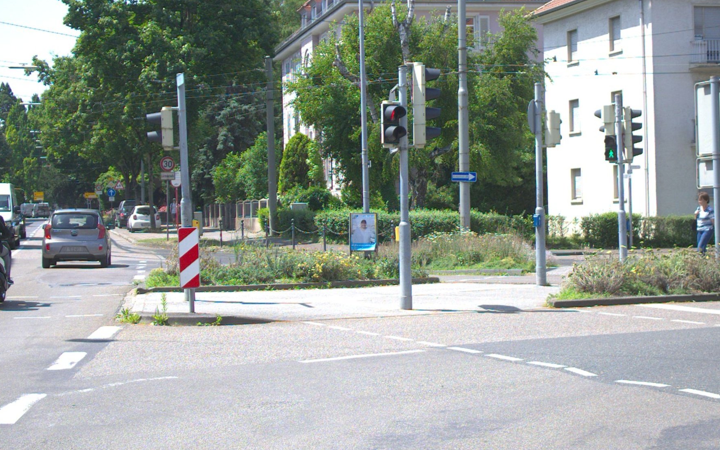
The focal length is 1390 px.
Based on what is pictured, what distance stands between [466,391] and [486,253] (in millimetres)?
19586

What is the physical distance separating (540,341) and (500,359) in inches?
70.2

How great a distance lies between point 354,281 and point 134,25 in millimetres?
31611

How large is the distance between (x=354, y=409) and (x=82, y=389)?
2488 mm

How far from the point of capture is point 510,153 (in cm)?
4806

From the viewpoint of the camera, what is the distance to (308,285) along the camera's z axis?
23.4m

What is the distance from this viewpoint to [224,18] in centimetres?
5341

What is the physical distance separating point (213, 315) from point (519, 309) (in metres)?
4.42

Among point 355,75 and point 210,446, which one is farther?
point 355,75

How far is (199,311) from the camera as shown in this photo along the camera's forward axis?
1903cm

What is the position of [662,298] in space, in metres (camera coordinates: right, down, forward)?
(4.36, 1.05, 20.17)

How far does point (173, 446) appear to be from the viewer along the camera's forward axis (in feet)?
28.3

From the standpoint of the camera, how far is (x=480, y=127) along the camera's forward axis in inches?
1786

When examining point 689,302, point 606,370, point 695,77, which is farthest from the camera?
point 695,77

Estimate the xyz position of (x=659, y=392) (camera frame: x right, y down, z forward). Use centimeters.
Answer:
(236, 132, 1105)

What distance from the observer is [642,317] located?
18098mm

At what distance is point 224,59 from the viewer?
2143 inches

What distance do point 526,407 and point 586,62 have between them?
1951 inches

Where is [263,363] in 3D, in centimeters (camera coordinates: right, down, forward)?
(-89, 128, 1296)

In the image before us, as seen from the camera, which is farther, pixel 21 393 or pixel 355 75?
pixel 355 75

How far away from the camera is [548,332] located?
15976 millimetres

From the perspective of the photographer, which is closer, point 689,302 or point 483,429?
point 483,429

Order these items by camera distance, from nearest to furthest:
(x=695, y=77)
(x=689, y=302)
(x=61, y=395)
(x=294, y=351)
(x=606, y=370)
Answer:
(x=61, y=395) < (x=606, y=370) < (x=294, y=351) < (x=689, y=302) < (x=695, y=77)
